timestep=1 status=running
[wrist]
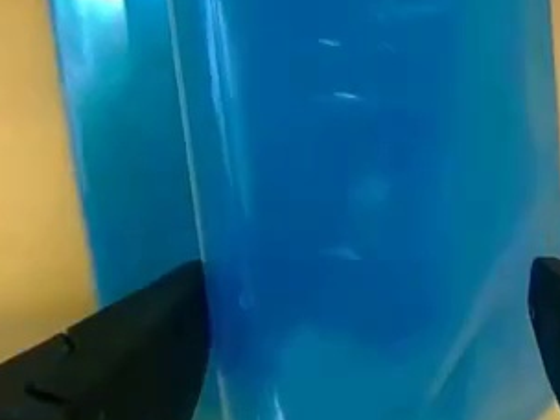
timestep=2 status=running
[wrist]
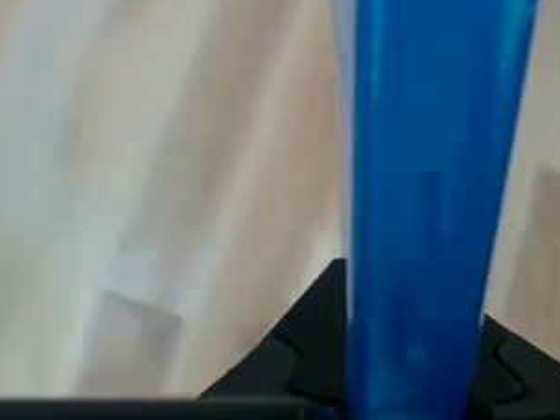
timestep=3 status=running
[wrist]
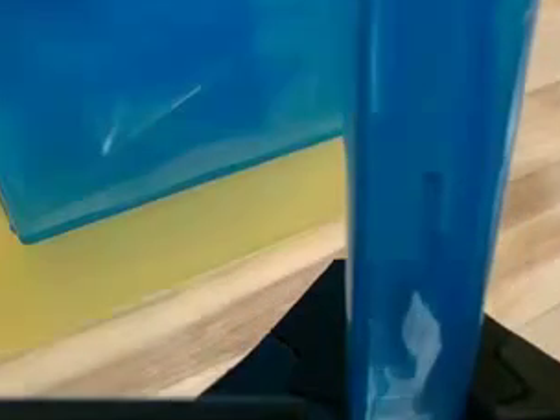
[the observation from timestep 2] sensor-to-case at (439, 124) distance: 2in
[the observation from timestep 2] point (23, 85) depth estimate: 11in
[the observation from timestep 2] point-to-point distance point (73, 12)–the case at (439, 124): 11in
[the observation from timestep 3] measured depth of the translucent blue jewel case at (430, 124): 2in
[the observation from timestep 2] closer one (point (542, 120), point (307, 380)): point (307, 380)
